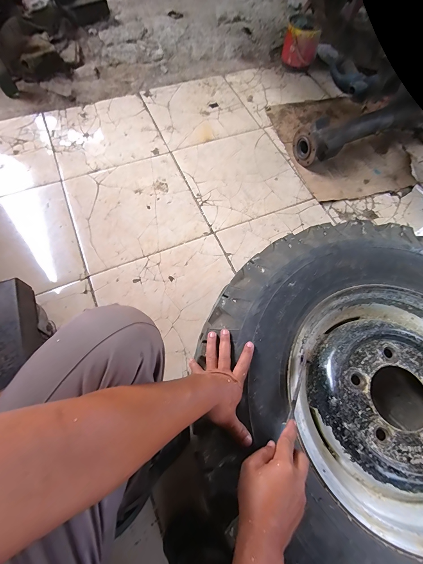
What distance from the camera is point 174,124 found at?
3.305ft

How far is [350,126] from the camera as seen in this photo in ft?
3.083

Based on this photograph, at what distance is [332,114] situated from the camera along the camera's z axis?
1099 mm

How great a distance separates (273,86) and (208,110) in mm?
360

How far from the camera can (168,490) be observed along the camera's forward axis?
526 mm

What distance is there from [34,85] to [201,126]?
0.711 meters

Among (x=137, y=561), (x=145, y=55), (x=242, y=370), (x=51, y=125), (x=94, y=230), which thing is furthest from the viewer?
(x=145, y=55)

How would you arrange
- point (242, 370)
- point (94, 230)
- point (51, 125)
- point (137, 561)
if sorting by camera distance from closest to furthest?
point (242, 370) < point (137, 561) < point (94, 230) < point (51, 125)

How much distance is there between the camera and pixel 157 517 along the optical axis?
50.3 centimetres

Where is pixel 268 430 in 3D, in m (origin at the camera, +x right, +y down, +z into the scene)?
(0.093, 0.242, 0.407)

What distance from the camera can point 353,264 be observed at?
0.536m

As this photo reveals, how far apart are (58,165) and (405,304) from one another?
1136 millimetres

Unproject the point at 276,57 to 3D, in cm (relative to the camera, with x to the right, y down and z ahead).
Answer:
(32.8, -113.0, 125.9)

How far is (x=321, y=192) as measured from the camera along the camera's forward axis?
0.896m

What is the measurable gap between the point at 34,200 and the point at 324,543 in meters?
1.080

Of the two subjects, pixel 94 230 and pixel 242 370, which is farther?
pixel 94 230

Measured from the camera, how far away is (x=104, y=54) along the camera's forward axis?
121.0 centimetres

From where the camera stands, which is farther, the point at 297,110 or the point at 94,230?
the point at 297,110

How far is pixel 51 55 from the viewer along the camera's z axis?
3.407 ft

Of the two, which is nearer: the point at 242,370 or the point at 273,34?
the point at 242,370

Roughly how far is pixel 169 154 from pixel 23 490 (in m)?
1.002

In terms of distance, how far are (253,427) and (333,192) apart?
0.836 metres

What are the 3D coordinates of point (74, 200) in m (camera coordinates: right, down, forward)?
(-0.452, -0.267, 0.824)
